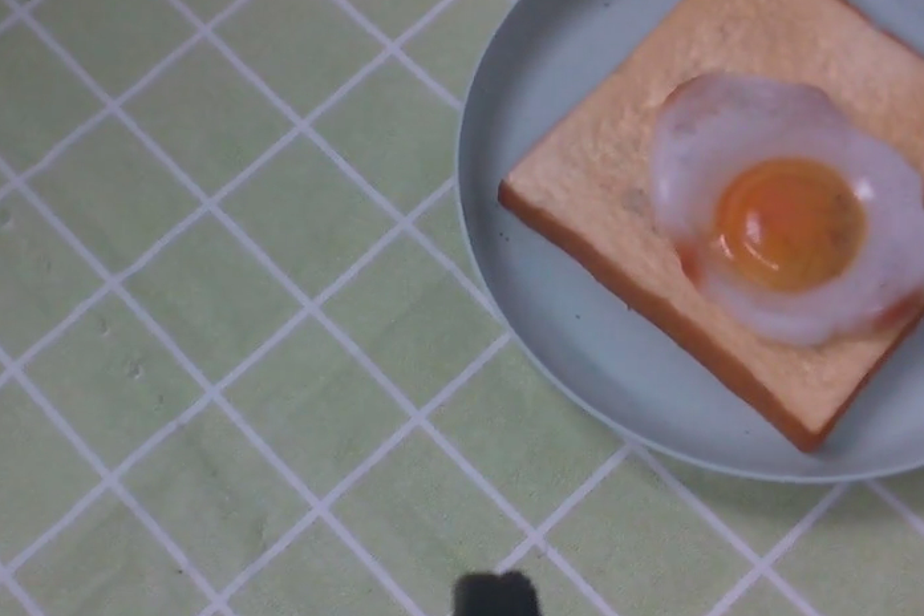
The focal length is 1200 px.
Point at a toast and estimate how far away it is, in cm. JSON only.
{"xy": [761, 24], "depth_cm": 36.4}
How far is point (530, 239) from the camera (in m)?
0.366
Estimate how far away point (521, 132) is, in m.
0.376
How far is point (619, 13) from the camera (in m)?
0.386
